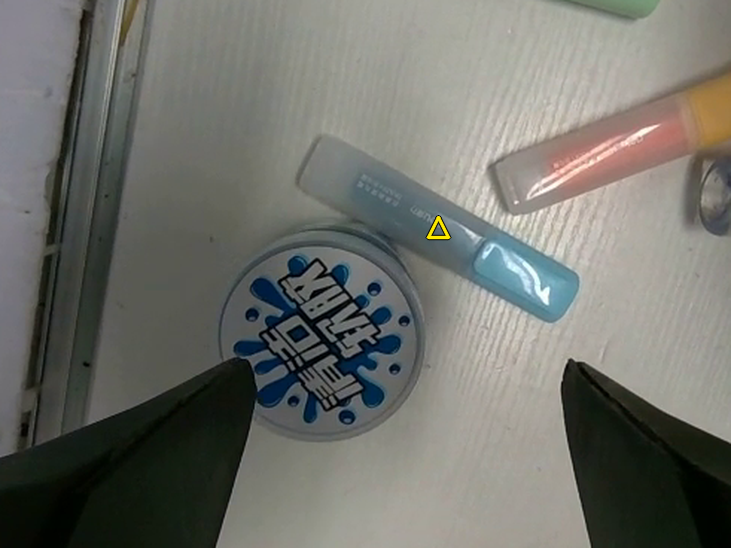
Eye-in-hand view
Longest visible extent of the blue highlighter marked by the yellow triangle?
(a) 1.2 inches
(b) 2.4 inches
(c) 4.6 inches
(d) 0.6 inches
c
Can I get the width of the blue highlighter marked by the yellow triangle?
0.9 inches
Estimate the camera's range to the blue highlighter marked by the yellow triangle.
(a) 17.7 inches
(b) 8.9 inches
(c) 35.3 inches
b
